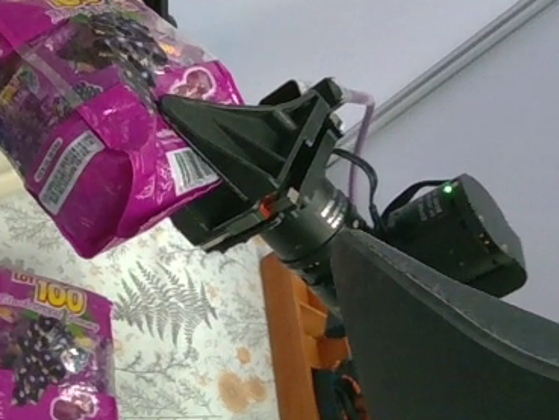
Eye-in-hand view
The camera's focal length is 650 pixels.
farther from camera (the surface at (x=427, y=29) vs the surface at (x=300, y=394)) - the surface at (x=427, y=29)
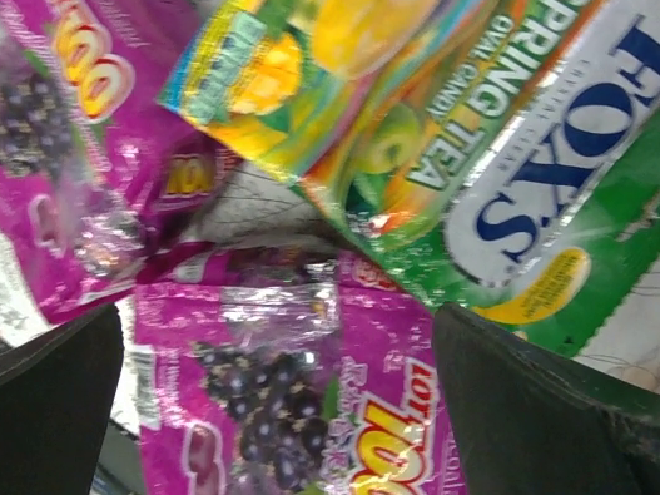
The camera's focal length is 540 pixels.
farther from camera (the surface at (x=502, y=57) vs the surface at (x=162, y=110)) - the surface at (x=162, y=110)
